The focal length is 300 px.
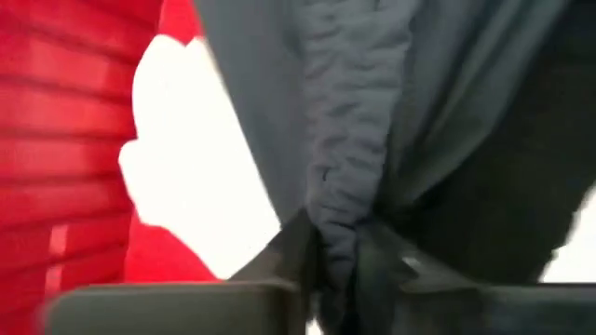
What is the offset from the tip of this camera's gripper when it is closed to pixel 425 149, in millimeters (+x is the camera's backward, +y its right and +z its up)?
(-15, 41, 28)

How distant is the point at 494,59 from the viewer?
12.4 cm

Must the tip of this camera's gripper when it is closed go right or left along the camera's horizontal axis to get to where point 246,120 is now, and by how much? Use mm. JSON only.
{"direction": "left", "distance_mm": 39}

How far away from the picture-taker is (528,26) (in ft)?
0.393

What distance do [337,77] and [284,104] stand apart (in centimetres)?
5.5

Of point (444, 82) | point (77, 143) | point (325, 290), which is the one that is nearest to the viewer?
point (325, 290)

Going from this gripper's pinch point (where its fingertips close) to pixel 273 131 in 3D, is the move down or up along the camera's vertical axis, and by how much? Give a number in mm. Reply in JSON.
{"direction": "up", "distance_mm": 39}

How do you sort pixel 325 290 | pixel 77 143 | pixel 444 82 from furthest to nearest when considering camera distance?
pixel 77 143
pixel 444 82
pixel 325 290

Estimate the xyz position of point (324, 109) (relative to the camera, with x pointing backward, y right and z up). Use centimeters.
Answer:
(-10.4, 0.8, 2.1)

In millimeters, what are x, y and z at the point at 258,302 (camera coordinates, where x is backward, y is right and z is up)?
(-35, -5, -15)

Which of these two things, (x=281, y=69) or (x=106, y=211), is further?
(x=106, y=211)

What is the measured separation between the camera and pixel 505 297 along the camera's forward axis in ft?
0.114

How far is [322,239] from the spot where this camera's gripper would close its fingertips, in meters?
0.021

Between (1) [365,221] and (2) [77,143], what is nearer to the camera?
(1) [365,221]

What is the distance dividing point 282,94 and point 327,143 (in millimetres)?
65

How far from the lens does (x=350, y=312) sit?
0.085 m

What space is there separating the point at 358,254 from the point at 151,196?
7.92 inches

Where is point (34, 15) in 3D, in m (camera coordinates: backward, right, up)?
(-0.173, -0.154, 0.090)

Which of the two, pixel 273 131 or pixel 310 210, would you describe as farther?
pixel 273 131

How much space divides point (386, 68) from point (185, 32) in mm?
177

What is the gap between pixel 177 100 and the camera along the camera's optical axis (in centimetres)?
21.7

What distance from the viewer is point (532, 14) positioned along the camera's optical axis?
0.388ft

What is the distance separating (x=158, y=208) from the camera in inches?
9.05

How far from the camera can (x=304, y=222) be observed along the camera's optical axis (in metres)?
0.090

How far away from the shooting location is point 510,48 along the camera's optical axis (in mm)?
123

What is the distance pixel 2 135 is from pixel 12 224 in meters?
0.059

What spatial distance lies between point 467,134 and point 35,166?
250mm
